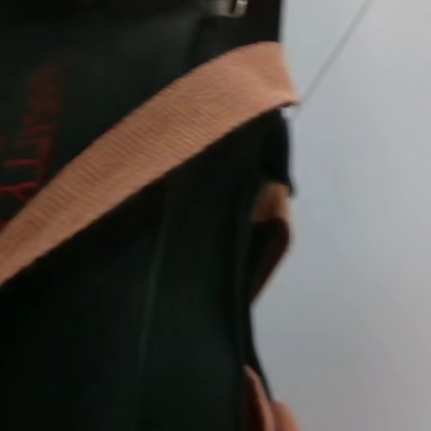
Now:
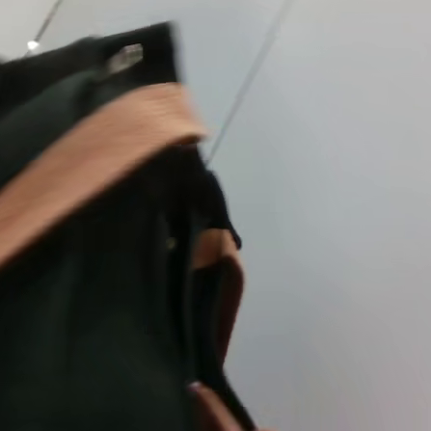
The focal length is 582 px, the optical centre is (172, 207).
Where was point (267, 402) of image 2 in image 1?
[308, 388]
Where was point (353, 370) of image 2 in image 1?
[401, 368]
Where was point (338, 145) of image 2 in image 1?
[412, 138]
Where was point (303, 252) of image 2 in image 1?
[362, 243]
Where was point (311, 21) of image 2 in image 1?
[397, 7]
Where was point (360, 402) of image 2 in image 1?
[404, 401]
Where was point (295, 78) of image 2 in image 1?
[373, 64]
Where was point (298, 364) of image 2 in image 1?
[344, 355]
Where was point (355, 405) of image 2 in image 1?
[399, 403]
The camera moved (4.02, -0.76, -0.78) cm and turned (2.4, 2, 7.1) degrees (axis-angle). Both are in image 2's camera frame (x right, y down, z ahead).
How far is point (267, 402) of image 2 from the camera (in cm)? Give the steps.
Match in image 1: (308, 388)
Lens distortion: small
Without the rotation = (308, 388) rotated by (-2.4, -2, -7.1) degrees = (311, 396)
Disparity in x = 311 - 267 = 44 px
Pixels from centre = 311 - 172 = 139 px
Depth = (focal length * move right - pixels from centre * move ahead) / disparity = (582 * 4.02 - 139 * (-0.78)) / 44 = (2339.64 - (-108.42)) / 44 = 2448.06 / 44 = 55.6 cm
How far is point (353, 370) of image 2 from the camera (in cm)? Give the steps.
Match in image 1: (401, 368)
Lens distortion: small
Without the rotation = (401, 368) rotated by (-2.4, -2, -7.1) degrees = (400, 364)
Disparity in x = 400 - 353 = 47 px
Pixels from centre = 400 - 172 = 228 px
Depth = (focal length * move right - pixels from centre * move ahead) / disparity = (582 * 4.02 - 228 * (-0.78)) / 47 = (2339.64 - (-177.84)) / 47 = 2517.48 / 47 = 53.6 cm
